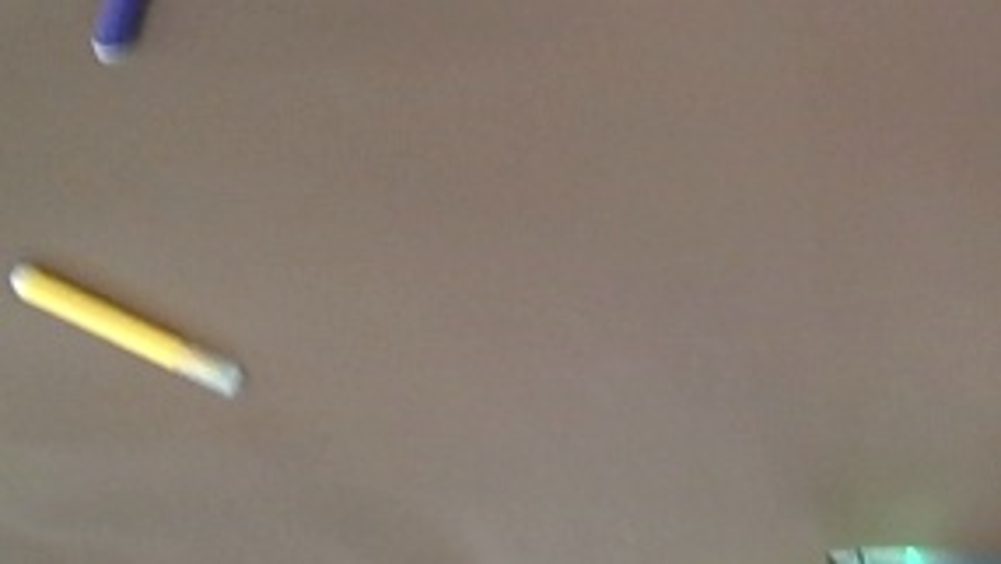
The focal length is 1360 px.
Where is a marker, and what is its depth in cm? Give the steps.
Location: (57, 299)
Edges: (10, 274), (240, 386)
Span in the image = √((240 − 10)² + (386 − 274)²) = 256 px
True span ≈ 13.9 cm
Depth = focal length × true span ÷ span in the image = 1360 × 13.9 ÷ 256 = 73.8 cm
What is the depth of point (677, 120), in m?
0.603
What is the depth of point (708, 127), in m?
0.601
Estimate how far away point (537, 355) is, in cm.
69.8
